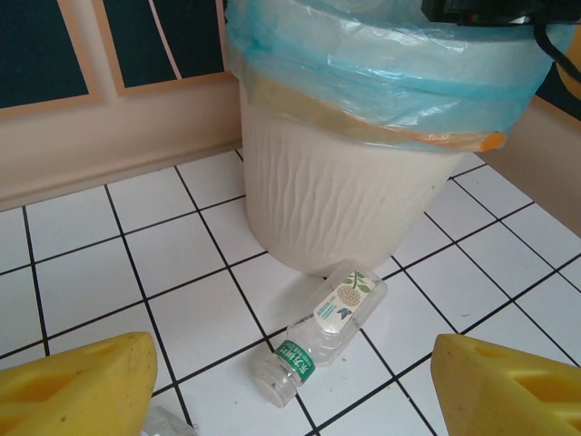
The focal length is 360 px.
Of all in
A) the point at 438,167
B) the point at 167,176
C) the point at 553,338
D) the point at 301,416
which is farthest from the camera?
the point at 167,176

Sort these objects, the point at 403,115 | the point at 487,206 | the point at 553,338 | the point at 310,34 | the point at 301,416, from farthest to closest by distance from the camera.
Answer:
1. the point at 487,206
2. the point at 553,338
3. the point at 301,416
4. the point at 403,115
5. the point at 310,34

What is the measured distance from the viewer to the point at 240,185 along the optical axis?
52.9 centimetres

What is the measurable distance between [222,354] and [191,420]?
0.065 meters

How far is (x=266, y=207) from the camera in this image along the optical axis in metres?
0.394

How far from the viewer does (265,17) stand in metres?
0.231

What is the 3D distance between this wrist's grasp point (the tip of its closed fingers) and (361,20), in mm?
190

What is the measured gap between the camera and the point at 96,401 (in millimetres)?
68

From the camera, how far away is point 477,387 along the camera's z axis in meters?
0.072

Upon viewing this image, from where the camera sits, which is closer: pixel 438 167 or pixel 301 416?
pixel 438 167

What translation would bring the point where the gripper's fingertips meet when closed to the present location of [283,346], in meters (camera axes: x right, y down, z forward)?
(-0.006, 0.085, 0.245)

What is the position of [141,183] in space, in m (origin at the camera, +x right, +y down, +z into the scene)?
(-0.210, -0.051, 0.509)

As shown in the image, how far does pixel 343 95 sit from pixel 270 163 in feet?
0.387

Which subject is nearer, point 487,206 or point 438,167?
point 438,167

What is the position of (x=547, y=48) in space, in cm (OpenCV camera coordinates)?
(16.0, -10.6, 22.0)

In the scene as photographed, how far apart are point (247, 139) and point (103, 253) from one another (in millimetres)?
229

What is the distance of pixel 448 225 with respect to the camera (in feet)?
1.718

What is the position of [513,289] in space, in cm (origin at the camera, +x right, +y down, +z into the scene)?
(29.2, 9.0, 46.2)

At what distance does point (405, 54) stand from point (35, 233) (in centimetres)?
45.6

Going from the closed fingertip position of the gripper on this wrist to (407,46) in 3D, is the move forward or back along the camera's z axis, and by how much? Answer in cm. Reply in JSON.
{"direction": "forward", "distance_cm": 11.3}

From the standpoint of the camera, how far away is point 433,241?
1.642ft

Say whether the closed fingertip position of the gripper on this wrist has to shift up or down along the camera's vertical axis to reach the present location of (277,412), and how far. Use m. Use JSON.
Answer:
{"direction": "down", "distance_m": 0.149}

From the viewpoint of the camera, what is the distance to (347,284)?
14.59 inches

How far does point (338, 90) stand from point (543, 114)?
532 mm

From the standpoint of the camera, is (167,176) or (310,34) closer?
(310,34)

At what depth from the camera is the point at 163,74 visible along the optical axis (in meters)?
0.477

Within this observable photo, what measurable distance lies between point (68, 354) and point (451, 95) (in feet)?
0.790
